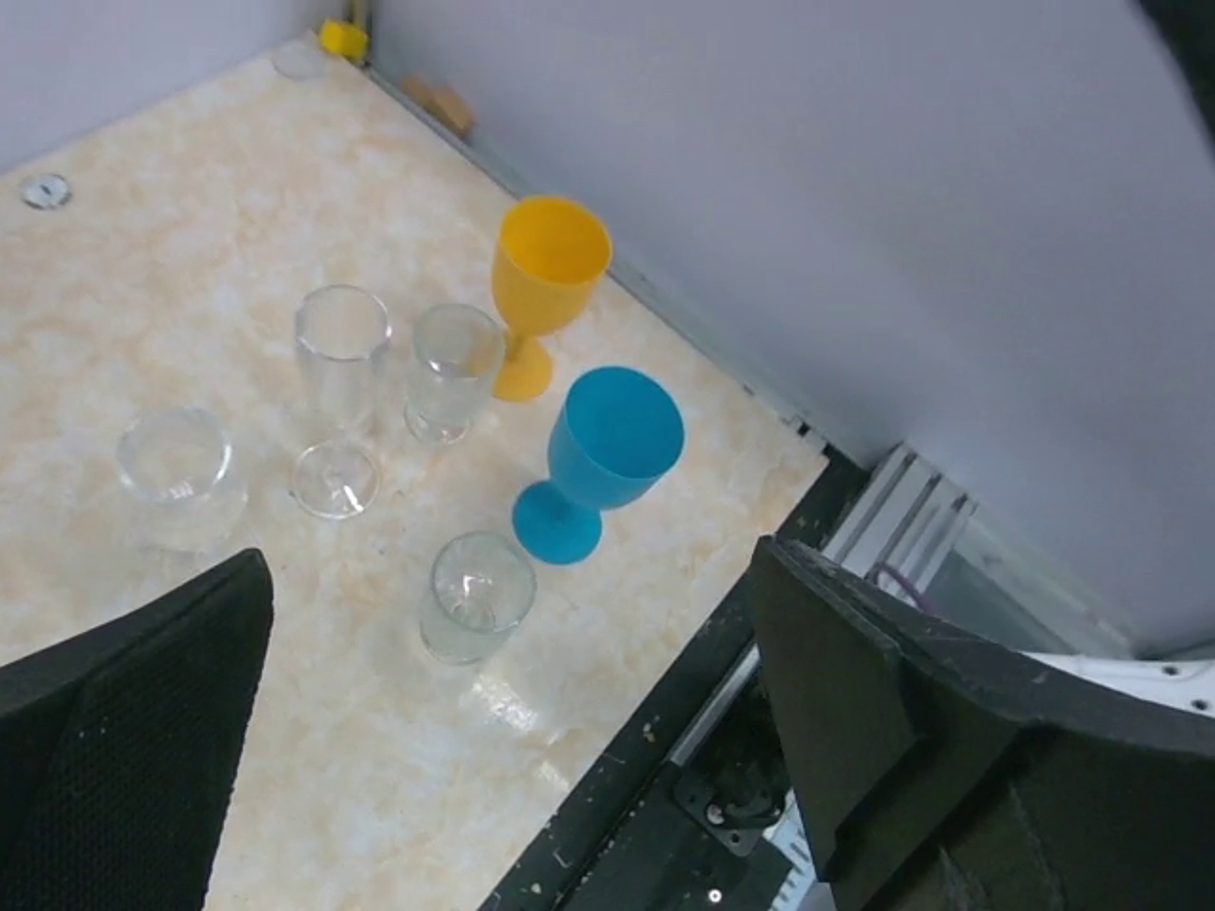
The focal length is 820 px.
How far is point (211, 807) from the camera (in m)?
0.12
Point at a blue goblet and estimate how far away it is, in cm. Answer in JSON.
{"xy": [617, 437], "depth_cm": 57.3}
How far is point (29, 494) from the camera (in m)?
0.59
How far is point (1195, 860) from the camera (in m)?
0.06
